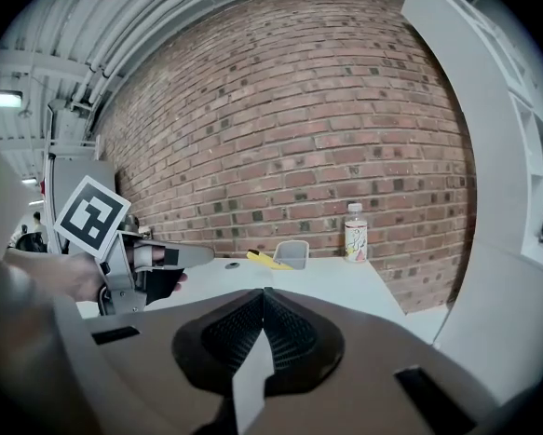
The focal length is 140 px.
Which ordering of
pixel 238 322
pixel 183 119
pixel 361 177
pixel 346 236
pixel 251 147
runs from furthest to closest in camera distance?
pixel 183 119 → pixel 251 147 → pixel 361 177 → pixel 346 236 → pixel 238 322

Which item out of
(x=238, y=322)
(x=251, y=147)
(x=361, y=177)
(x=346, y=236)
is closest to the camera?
(x=238, y=322)

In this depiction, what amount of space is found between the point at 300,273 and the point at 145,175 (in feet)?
3.29

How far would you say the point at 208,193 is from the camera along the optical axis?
57.5 cm

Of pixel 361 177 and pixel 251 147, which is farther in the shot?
pixel 251 147

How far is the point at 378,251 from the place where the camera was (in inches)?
17.51

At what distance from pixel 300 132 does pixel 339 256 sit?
0.46 metres

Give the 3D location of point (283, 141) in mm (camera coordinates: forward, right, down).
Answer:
(466, 45, -271)

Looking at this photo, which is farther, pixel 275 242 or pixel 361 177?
pixel 275 242

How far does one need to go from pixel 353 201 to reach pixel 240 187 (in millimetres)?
412

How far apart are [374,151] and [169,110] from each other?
1.00m

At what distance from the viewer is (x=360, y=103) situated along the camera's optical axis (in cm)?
37.4

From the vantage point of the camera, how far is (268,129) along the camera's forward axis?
0.47m

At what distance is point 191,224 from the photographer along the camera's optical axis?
62.9cm

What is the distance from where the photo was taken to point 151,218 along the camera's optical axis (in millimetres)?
715

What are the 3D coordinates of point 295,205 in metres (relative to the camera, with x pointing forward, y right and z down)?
(0.494, 0.086, -0.043)

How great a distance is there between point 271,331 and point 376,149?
56.5cm

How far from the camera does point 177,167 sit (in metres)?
0.60

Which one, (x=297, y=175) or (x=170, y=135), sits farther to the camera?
(x=170, y=135)

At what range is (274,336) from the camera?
84 mm

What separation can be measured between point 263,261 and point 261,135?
437 mm

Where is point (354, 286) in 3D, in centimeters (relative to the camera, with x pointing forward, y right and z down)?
(29.1, 19.9, 16.3)

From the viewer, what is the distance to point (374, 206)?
426 mm
